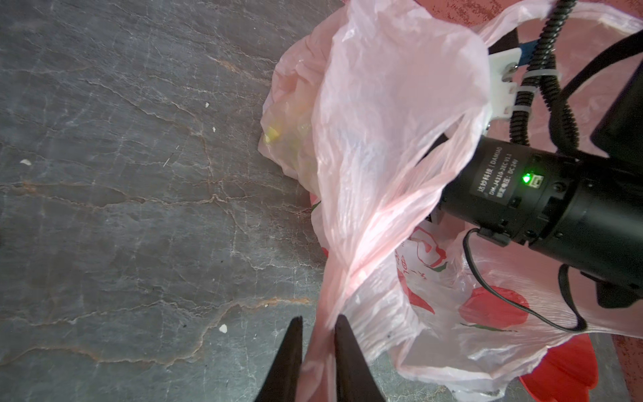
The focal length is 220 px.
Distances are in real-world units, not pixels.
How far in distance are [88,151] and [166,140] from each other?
2.24 inches

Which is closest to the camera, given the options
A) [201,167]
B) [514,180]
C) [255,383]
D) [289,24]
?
[514,180]

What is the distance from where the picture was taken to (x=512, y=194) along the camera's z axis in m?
0.131

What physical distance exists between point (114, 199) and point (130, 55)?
14.7 centimetres

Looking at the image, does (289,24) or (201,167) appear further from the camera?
(289,24)

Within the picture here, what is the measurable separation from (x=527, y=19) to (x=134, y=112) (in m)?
0.319

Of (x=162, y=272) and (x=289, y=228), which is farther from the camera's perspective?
(x=289, y=228)

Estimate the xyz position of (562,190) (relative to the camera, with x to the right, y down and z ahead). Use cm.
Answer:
(13.5, -0.5, 12.5)

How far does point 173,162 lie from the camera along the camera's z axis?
21.5 centimetres

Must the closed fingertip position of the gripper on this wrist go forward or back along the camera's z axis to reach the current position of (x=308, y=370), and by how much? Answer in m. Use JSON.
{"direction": "back", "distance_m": 0.017}

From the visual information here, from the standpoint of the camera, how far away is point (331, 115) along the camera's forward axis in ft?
0.319

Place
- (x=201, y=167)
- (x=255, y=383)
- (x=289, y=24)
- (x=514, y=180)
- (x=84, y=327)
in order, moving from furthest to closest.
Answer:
(x=289, y=24) → (x=201, y=167) → (x=255, y=383) → (x=84, y=327) → (x=514, y=180)

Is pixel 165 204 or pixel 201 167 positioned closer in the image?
pixel 165 204

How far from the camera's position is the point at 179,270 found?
0.189 metres

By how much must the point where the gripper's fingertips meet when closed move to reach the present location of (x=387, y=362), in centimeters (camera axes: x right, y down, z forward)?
(7.3, 11.3, 14.6)

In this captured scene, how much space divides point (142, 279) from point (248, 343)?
98 millimetres

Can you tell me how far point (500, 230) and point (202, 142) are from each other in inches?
10.32

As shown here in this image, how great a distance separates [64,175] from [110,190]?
0.031 meters

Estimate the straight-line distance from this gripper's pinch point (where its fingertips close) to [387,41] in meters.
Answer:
0.125

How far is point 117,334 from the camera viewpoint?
0.527 feet

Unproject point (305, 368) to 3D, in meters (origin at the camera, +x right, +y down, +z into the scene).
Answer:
(-0.005, 0.055, 0.078)

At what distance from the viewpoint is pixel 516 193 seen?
0.428 feet

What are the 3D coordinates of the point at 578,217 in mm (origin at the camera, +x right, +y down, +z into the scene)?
(135, 9, 117)

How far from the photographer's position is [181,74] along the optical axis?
9.76 inches

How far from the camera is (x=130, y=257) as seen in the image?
178 millimetres

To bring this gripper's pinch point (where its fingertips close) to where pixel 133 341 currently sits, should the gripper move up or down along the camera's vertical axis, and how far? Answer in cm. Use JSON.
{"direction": "down", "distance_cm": 4.5}

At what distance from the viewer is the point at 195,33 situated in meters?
0.274
